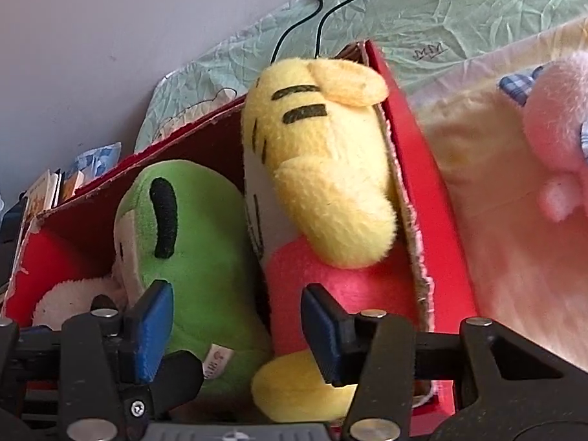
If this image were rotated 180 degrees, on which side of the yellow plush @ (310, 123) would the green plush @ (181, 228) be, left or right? right
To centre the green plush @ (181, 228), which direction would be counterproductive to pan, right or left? right
